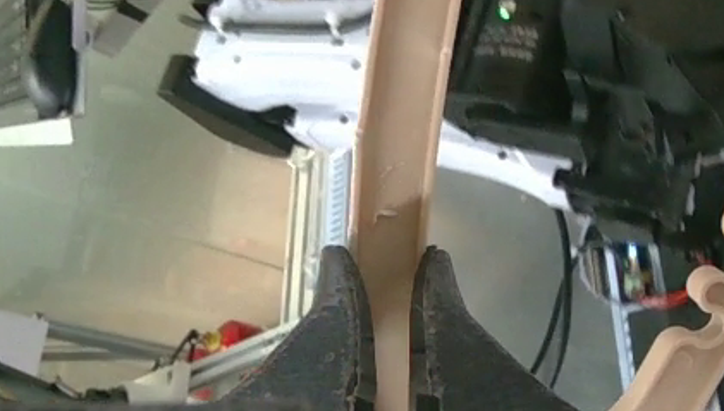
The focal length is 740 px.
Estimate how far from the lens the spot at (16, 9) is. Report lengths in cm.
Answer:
The camera is 71.6 cm from the spot at (16, 9).
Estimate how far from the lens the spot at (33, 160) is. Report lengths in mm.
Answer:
Maybe 1463 mm.
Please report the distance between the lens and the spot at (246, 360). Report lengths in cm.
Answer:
That's 91.9 cm.
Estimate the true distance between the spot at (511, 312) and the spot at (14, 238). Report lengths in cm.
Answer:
They're about 139.2 cm apart.
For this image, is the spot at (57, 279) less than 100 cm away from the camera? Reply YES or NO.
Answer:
NO
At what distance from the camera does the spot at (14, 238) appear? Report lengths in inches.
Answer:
It's roughly 66.7 in from the lens.
